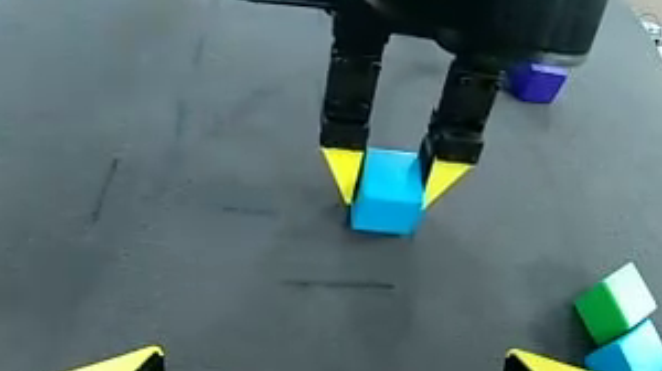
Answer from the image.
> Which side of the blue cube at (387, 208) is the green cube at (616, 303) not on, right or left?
Left
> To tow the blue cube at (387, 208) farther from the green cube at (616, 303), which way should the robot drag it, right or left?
Left
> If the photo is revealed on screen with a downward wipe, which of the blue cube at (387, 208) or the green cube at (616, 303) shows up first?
The blue cube
